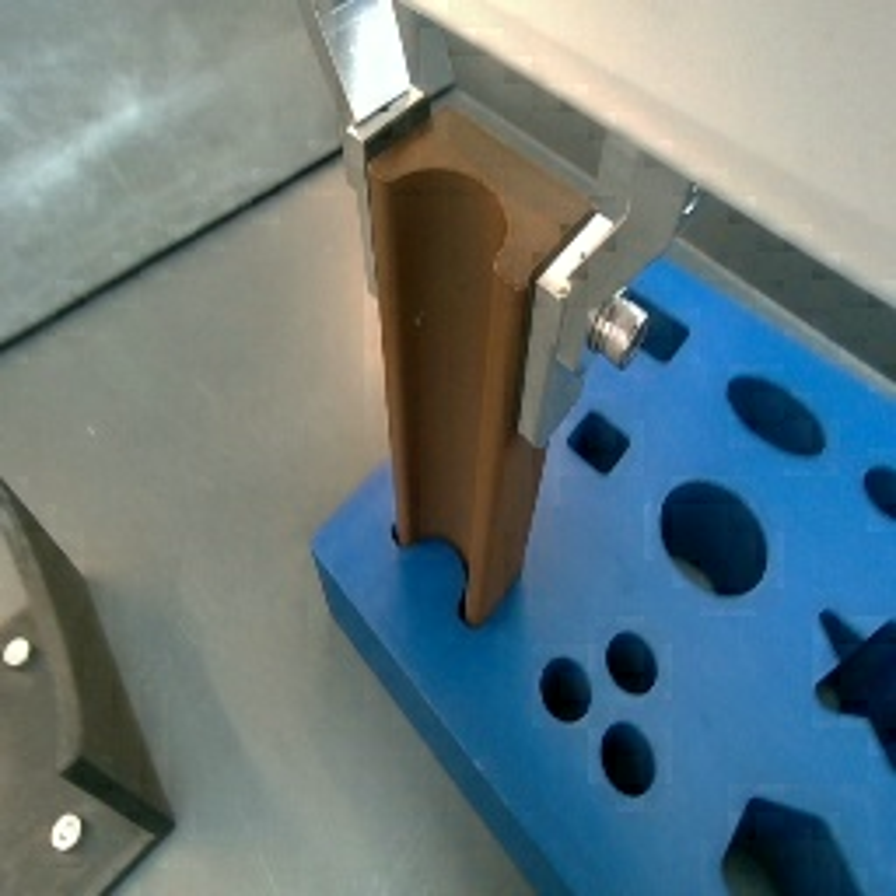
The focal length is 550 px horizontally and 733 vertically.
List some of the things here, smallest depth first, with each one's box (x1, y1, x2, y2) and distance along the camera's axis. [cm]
black plastic part: [0, 483, 172, 896], 17.3 cm
blue shape sorting board: [315, 262, 896, 896], 19.3 cm
black plastic part: [819, 609, 864, 662], 20.4 cm
black plastic part: [567, 413, 630, 476], 26.3 cm
black plastic part: [630, 290, 690, 364], 29.7 cm

